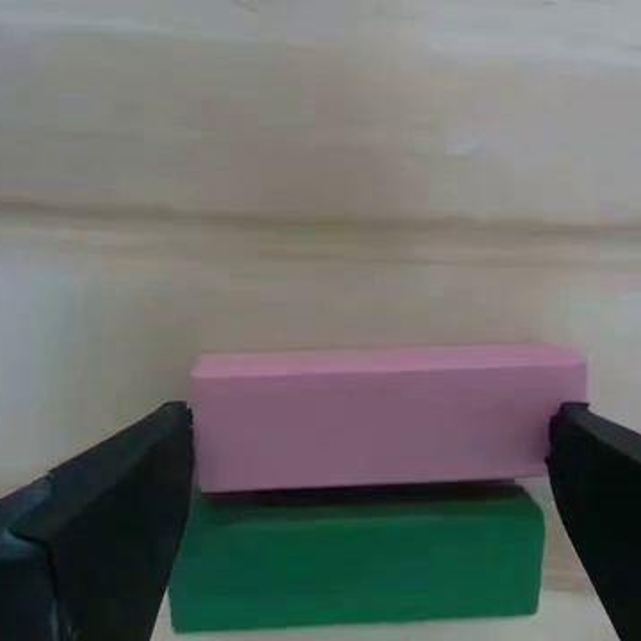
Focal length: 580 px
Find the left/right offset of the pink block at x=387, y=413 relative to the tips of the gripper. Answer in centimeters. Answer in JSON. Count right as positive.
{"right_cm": 0.2}
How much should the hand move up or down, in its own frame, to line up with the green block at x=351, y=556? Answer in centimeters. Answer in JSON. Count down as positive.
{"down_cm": 2.4}
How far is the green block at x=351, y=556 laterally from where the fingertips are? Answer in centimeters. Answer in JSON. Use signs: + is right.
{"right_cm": -0.4}
